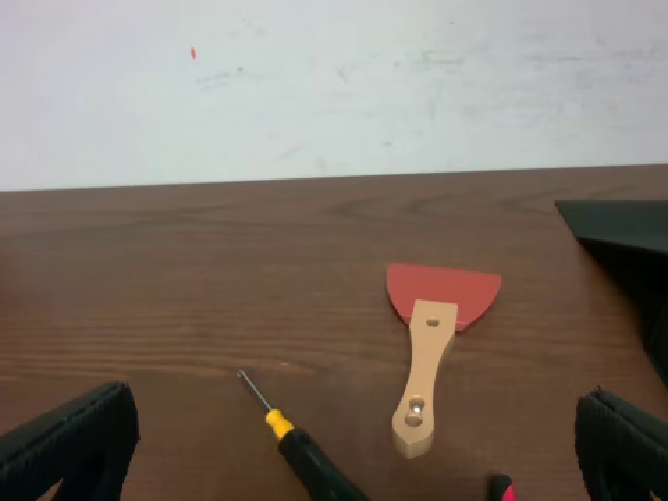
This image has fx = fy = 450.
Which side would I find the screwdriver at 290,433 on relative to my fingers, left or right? left
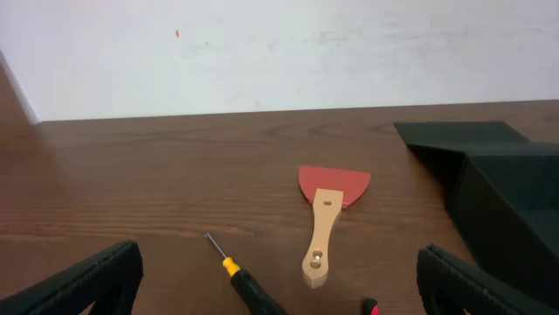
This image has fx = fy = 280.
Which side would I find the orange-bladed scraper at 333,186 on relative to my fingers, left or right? right
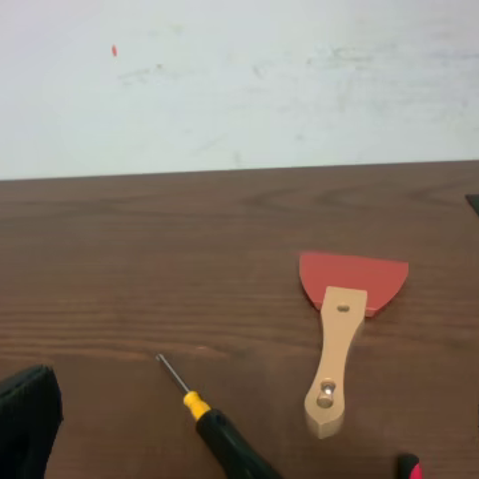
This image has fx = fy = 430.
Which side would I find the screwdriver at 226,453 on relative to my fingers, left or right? left
